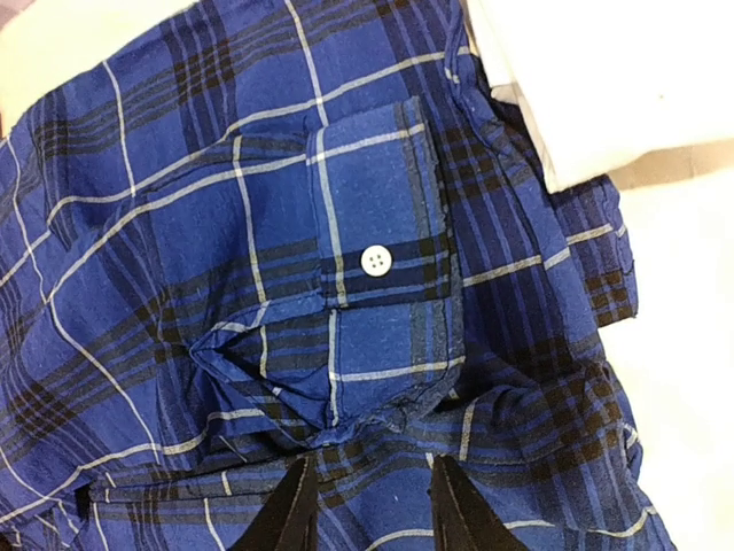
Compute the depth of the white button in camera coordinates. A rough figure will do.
16 cm.
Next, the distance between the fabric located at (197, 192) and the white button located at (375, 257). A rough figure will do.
8 cm.
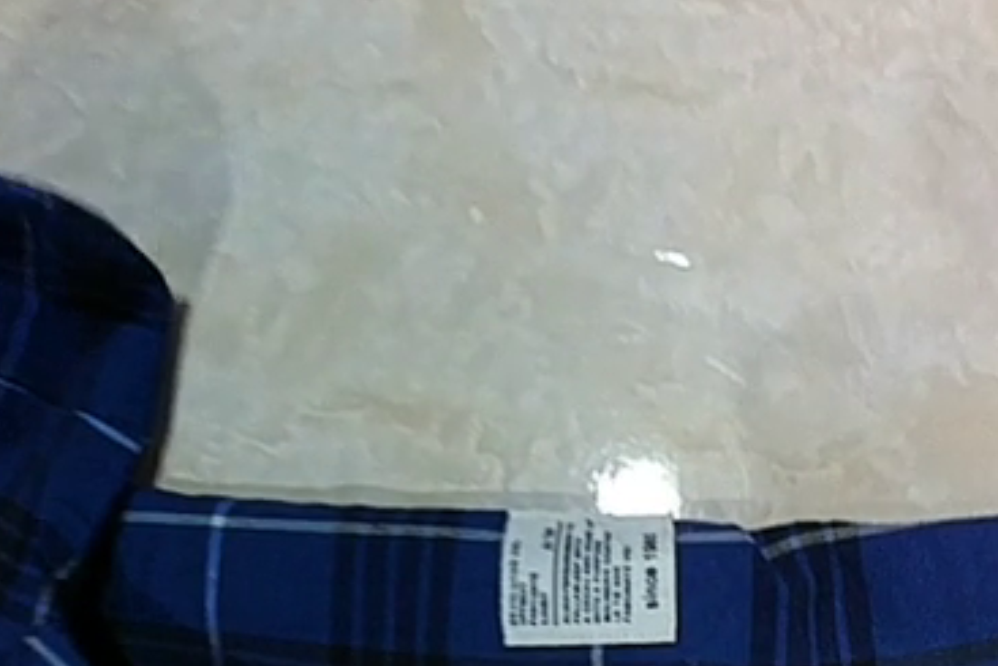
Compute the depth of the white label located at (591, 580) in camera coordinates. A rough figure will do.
25 cm.
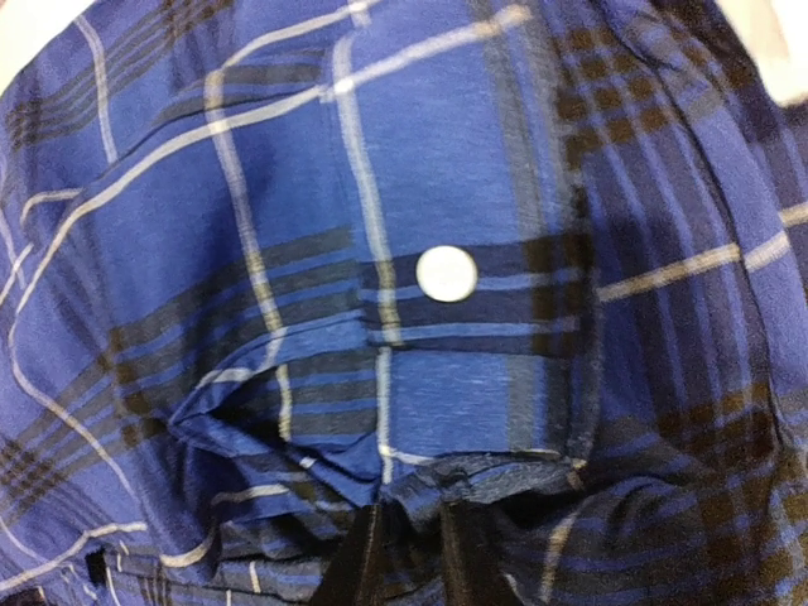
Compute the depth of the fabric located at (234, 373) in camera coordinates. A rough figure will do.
11 cm.
